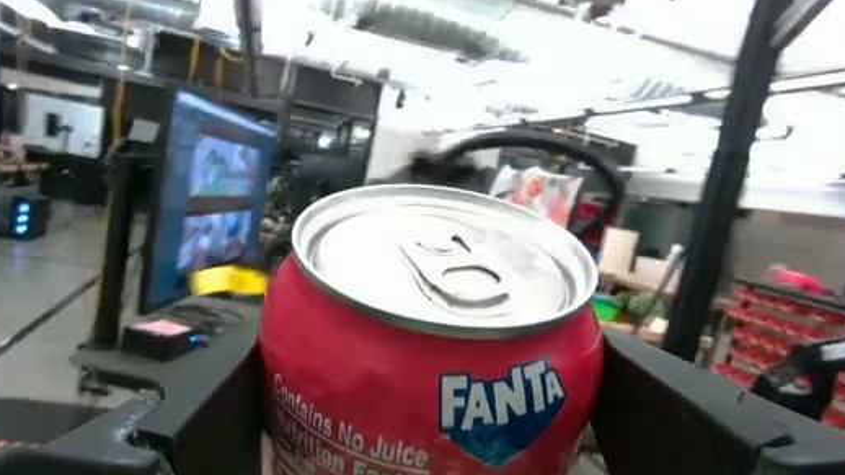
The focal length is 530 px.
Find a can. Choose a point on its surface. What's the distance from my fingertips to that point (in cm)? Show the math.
Where the fingertips would meet: at (421, 360), depth ≈ 11.0 cm
Can: at (431, 328), depth ≈ 7.6 cm
Ahead = object depth - fingertip depth = 7.6 - 11.0 = -3.4 cm
Right of the fingertips ≈ -0.2 cm
Down from the fingertips ≈ -1.0 cm
Straight-line distance = √(ahead² + right² + down²) = √((-3.4)² + (-0.2)² + (-1.0)²) = 3.5 cm
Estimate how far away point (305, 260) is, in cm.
8.4
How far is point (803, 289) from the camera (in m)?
3.266
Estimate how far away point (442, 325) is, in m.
0.075
